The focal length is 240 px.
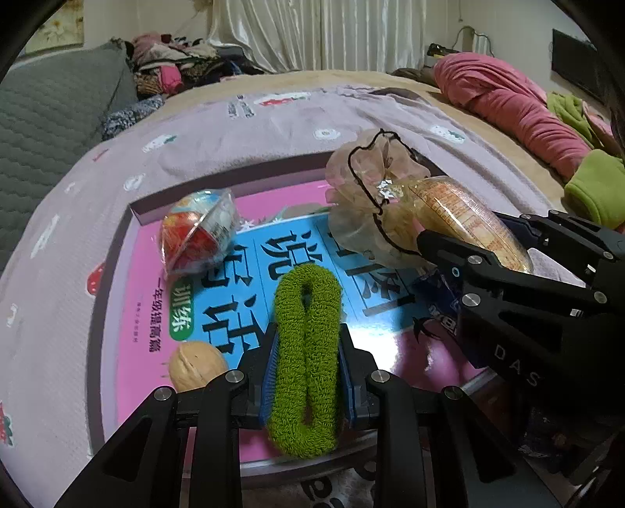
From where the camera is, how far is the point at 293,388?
9.0 cm

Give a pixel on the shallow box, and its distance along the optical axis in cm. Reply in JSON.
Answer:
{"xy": [134, 212], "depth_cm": 19.2}

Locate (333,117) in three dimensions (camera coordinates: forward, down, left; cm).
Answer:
(33.4, -24.1, -4.0)

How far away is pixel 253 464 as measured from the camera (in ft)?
0.302

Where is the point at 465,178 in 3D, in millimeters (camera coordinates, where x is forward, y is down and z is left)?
(236, -109, -191)

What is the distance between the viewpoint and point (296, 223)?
0.639 ft

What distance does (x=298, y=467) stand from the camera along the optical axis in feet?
0.283

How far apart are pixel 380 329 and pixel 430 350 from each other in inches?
1.38

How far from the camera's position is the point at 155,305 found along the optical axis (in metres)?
0.152

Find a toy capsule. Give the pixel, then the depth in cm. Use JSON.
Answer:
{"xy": [199, 230], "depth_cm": 13.7}

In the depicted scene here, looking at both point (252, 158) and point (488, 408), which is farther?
point (252, 158)

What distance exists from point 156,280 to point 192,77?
1.619 m

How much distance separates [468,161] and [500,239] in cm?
24.3

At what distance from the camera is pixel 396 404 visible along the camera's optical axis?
0.063m

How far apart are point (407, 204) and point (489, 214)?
0.176 feet

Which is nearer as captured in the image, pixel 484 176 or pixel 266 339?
pixel 266 339

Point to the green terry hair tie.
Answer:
[307, 360]

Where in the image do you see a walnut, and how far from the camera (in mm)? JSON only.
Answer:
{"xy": [197, 365], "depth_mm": 104}

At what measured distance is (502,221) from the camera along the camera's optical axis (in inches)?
4.23

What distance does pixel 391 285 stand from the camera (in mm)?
157

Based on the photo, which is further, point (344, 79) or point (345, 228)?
point (344, 79)

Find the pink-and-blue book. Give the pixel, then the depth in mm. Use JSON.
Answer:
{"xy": [241, 250], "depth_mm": 180}
